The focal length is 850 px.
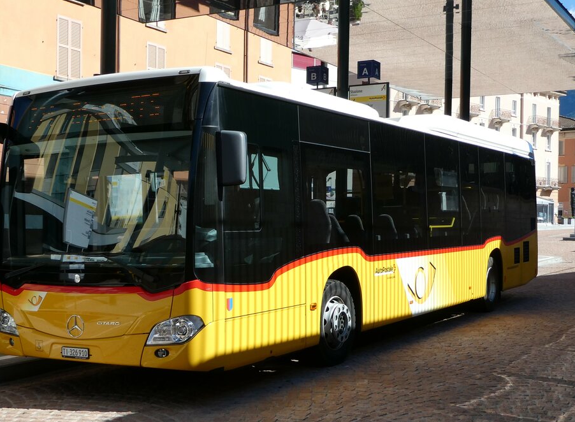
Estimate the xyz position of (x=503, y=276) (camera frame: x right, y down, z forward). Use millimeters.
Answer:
(3618, 1092, 14149)

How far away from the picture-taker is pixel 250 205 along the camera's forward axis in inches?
283

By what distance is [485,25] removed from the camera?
21.8 meters

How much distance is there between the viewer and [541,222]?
74460 mm

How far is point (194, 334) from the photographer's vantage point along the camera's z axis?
21.4 ft

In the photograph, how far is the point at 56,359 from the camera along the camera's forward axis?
803cm

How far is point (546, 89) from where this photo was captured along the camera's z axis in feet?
99.1

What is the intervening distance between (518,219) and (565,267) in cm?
1033

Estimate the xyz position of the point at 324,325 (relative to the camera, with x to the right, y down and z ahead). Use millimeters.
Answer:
(359, 1120, 8299)

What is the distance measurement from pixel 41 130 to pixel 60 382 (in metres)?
2.34

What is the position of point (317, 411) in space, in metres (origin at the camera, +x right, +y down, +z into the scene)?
(0.23, 1.54, 6.54)

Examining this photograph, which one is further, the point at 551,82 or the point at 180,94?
the point at 551,82

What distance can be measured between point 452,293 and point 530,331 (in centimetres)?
118

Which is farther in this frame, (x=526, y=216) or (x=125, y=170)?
(x=526, y=216)

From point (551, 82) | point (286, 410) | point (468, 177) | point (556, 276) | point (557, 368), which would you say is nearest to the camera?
point (286, 410)

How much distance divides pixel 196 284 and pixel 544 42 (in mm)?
18811

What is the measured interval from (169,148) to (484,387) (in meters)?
3.40

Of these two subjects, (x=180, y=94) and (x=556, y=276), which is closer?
(x=180, y=94)

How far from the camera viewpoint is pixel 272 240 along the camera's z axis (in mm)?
7435

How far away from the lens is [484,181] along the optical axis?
1327cm

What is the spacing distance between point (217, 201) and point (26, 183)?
1776 millimetres

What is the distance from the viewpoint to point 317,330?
8105mm

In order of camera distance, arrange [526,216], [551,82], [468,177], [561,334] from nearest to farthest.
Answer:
[561,334] → [468,177] → [526,216] → [551,82]
